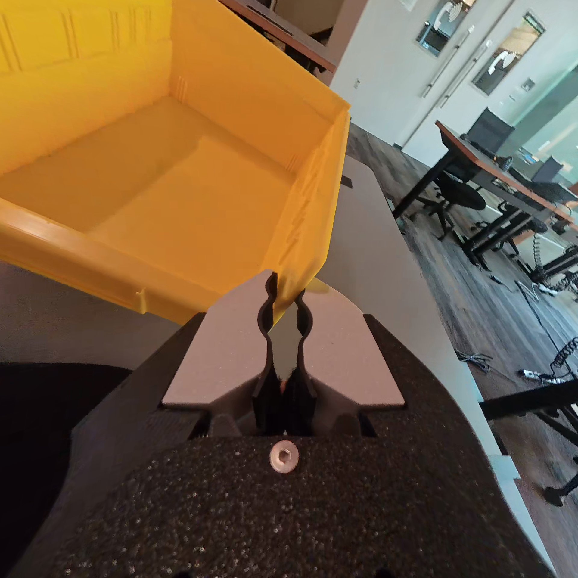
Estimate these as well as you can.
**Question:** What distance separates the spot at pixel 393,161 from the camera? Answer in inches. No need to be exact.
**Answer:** 148 inches

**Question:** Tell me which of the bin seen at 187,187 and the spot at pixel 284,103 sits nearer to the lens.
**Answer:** the bin seen at 187,187

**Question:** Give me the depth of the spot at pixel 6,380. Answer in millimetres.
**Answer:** 119 millimetres

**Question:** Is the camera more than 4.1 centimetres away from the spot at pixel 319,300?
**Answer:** yes

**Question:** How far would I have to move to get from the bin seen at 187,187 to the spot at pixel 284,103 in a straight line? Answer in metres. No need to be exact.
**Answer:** 0.16 metres

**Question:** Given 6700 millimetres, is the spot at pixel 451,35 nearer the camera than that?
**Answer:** yes

